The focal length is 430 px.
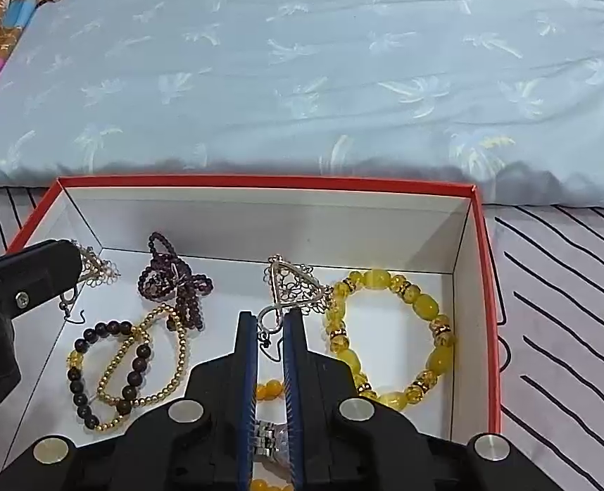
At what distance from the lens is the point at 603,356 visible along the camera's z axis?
0.18 meters

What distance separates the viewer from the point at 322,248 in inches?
9.05

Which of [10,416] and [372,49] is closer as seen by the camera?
[10,416]

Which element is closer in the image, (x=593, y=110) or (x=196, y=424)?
(x=196, y=424)

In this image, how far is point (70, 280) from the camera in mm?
144

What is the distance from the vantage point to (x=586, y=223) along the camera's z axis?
23.4cm

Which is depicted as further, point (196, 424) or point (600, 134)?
point (600, 134)

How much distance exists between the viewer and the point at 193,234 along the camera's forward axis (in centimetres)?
24.2

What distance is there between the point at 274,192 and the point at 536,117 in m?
0.18

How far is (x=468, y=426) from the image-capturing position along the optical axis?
15.0cm

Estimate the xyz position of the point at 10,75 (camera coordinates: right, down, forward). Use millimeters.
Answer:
(-348, -202, 410)

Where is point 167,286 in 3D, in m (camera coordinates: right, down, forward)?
(-0.076, 0.024, 0.238)

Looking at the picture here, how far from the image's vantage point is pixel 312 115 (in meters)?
0.28

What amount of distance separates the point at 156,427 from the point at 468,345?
142 mm

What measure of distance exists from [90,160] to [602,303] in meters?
0.34

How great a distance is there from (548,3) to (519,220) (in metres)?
0.31

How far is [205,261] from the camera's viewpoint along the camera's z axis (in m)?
0.26

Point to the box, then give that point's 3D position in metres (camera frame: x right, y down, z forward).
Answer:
(476, 280), at (0.072, 0.015, 0.169)
